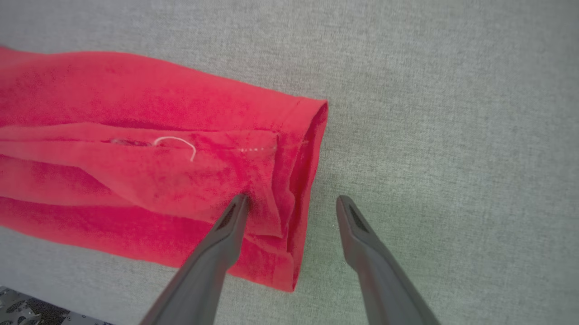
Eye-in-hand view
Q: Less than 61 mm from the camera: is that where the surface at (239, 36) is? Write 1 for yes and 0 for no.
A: 0
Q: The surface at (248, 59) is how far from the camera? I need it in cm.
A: around 13.6 cm
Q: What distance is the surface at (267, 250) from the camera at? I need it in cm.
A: around 11.7 cm
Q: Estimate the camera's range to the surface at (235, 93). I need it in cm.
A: around 11.8 cm
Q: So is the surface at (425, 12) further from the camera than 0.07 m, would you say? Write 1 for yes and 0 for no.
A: 1
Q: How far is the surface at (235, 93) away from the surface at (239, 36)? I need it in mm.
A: around 47 mm
